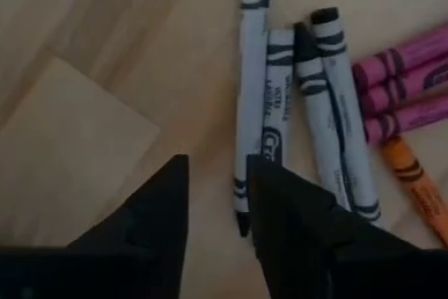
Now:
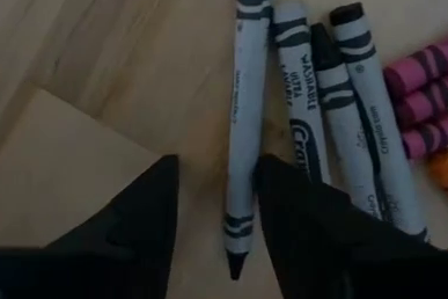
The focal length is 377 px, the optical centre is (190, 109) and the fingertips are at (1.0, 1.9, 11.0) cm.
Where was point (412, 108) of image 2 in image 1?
[373, 99]
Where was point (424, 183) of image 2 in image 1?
[378, 163]
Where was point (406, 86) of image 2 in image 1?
[369, 80]
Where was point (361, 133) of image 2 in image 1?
[331, 117]
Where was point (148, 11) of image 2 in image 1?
out of view
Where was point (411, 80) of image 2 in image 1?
[373, 76]
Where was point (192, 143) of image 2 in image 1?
[192, 113]
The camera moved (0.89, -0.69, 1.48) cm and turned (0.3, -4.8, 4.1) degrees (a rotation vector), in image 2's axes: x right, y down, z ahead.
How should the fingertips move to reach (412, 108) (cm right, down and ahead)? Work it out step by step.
In image 1: (373, 99)
Lens distortion: small
With the camera's turn undone = (373, 99) rotated by (-0.3, 4.8, -4.1) degrees = (413, 86)
Parallax in y = 86 − 108 = -22 px
Pixels from centre = 86 − 109 = -23 px
Depth = (focal length × move down − pixels from centre × move ahead) ÷ parallax = (377 × (-0.69) − (-23) × 1.48) ÷ (-22) = (-260.13 − (-34.04)) ÷ (-22) = -226.09 ÷ (-22) = 10.3 cm
Right of the camera = (x − centre x) × depth ÷ focal length = (412 − 190) × 10.3 ÷ 377 = 6.1 cm
Down from the camera = (y − centre y) × depth ÷ focal length = (108 − 109) × 10.3 ÷ 377 = 0.0 cm
From the fingertips = (right, down, depth) − fingertips = (6.1, 0.0, 10.3) − (1.0, 1.9, 11.0) = (5.1, -1.9, -0.7) cm
Would closing now pinch that exact spot? no
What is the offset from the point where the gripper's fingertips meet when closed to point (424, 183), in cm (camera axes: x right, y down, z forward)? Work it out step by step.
In image 1: (378, 163)
Lens distortion: small
With the camera's turn undone = (378, 163) rotated by (-0.3, 4.8, -4.1) degrees = (423, 152)
Parallax in y = 152 − 183 = -31 px
Pixels from centre = 152 − 109 = 43 px
Depth = (focal length × move down − pixels from centre × move ahead) ÷ parallax = (377 × (-0.69) − 43 × 1.48) ÷ (-31) = (-260.13 − 63.64) ÷ (-31) = -323.77 ÷ (-31) = 10.4 cm
Right of the camera = (x − centre x) × depth ÷ focal length = (424 − 190) × 10.4 ÷ 377 = 6.5 cm
Down from the camera = (y − centre y) × depth ÷ focal length = (183 − 109) × 10.4 ÷ 377 = 2.0 cm
From the fingertips = (right, down, depth) − fingertips = (6.5, 2.0, 10.4) − (1.0, 1.9, 11.0) = (5.5, 0.1, -0.6) cm
Would closing now pinch that exact spot? no
